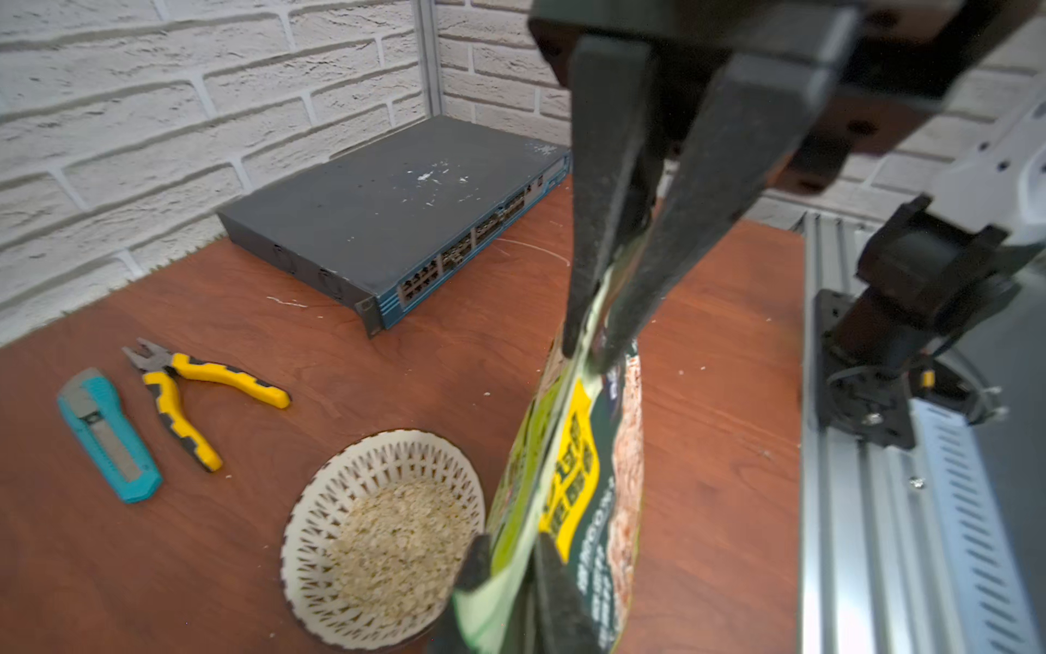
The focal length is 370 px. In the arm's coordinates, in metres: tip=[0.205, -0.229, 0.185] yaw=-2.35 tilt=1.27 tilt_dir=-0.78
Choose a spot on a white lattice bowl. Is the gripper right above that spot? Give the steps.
White lattice bowl: at (401, 455)
Going straight down, the gripper lands at: (515, 544)
Gap right in the picture: about -0.083 m
Gap up in the picture: about 0.101 m
Picture right, in the arm's axes = (cos(yaw), sin(yaw)) = (cos(-2.35), sin(-2.35)) = (-0.703, -0.711)
Picture up, in the arm's axes = (-sin(yaw), cos(yaw)) = (0.711, -0.703)
Move = gap right * picture right + gap up * picture up = -0.083 * (-0.703, -0.711) + 0.101 * (0.711, -0.703) = (0.130, -0.012) m
New position = tip + move = (0.205, -0.229) + (0.130, -0.012) = (0.335, -0.241) m
Distance to move = sqrt(0.130^2 + (-0.012)^2) = 0.131 m
Lined up (within 0.02 m)? 0.131 >= 0.02, so no
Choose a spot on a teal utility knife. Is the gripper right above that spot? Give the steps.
Teal utility knife: at (89, 400)
Going straight down, the gripper lands at: (515, 544)
Gap right in the picture: about -0.367 m
Gap up in the picture: about 0.159 m
Picture right, in the arm's axes = (cos(yaw), sin(yaw)) = (cos(-2.35), sin(-2.35)) = (-0.703, -0.711)
Picture up, in the arm's axes = (-sin(yaw), cos(yaw)) = (0.711, -0.703)
Move = gap right * picture right + gap up * picture up = -0.367 * (-0.703, -0.711) + 0.159 * (0.711, -0.703) = (0.371, 0.149) m
New position = tip + move = (0.205, -0.229) + (0.371, 0.149) = (0.576, -0.080) m
Distance to move = sqrt(0.371^2 + 0.149^2) = 0.400 m
Lined up (within 0.02 m)? 0.400 >= 0.02, so no
